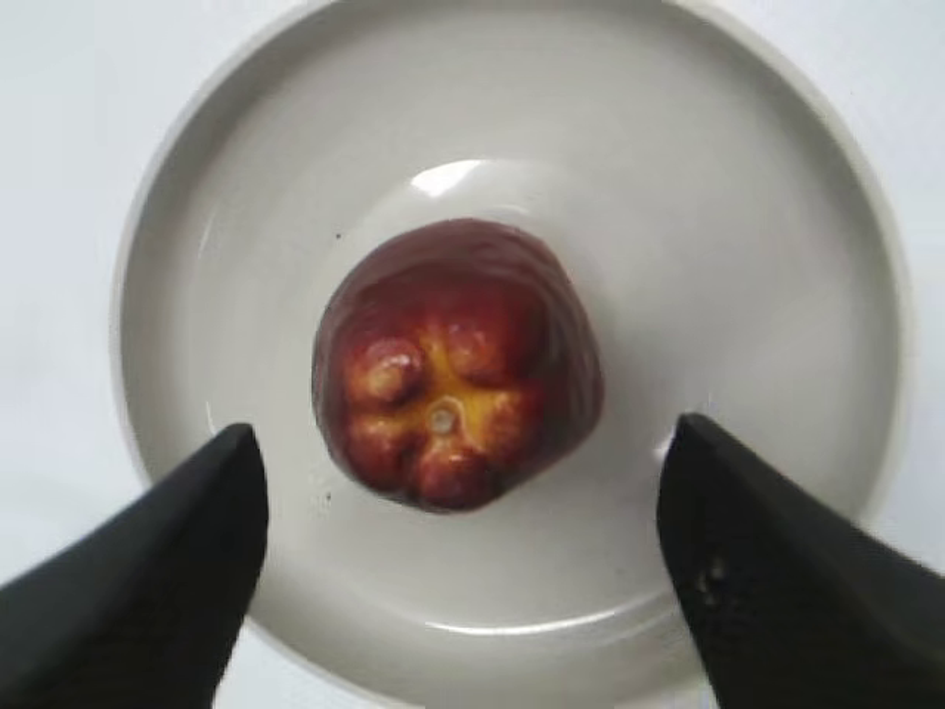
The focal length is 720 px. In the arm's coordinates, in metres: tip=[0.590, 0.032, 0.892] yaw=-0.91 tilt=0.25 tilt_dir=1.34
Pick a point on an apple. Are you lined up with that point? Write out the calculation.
Apple: at (455, 362)
Going straight down, the gripper lands at: (488, 418)
Offset right in the picture ≈ -0.007 m
Offset up in the picture ≈ 0.012 m
Picture right, in the arm's axes = (cos(yaw), sin(yaw)) = (cos(-0.91), sin(-0.91)) = (0.614, -0.790)
Picture up, in the arm's axes = (-sin(yaw), cos(yaw)) = (0.790, 0.614)
Move = offset right * picture right + offset up * picture up = -0.007 * (0.614, -0.790) + 0.012 * (0.790, 0.614) = (0.005, 0.013) m
New position = tip + move = (0.590, 0.032) + (0.005, 0.013) = (0.595, 0.045) m
Distance to move = sqrt(0.005^2 + 0.013^2) = 0.014 m
Lined up (within 0.02 m)? 0.014 < 0.02, so yes
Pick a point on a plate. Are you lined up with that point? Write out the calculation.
Plate: at (768, 222)
Going straight down, the gripper lands at: (488, 418)
Offset right in the picture ≈ 0.070 m
Offset up in the picture ≈ 0.034 m
Picture right, in the arm's axes = (cos(yaw), sin(yaw)) = (cos(-0.91), sin(-0.91)) = (0.614, -0.790)
Picture up, in the arm's axes = (-sin(yaw), cos(yaw)) = (0.790, 0.614)
Move = offset right * picture right + offset up * picture up = 0.070 * (0.614, -0.790) + 0.034 * (0.790, 0.614) = (0.070, -0.034) m
New position = tip + move = (0.590, 0.032) + (0.070, -0.034) = (0.660, -0.002) m
Distance to move = sqrt(0.070^2 + (-0.034)^2) = 0.078 m
Lined up (within 0.02 m)? 0.078 >= 0.02, so no
